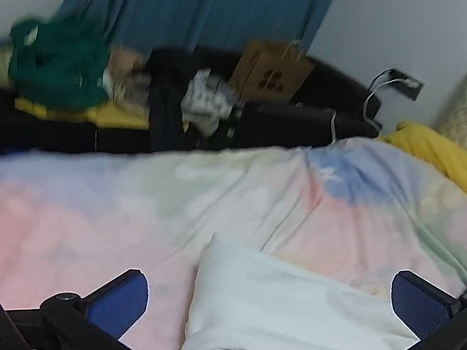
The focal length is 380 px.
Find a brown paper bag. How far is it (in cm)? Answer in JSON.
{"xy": [272, 73], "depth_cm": 179.3}
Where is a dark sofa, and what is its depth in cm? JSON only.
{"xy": [293, 119], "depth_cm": 139.2}
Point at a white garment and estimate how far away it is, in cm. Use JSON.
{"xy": [293, 312], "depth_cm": 45.4}
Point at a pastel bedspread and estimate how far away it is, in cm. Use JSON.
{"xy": [13, 236], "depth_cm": 41.9}
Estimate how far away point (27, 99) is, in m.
1.042
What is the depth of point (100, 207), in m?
0.542
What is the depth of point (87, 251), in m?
0.475
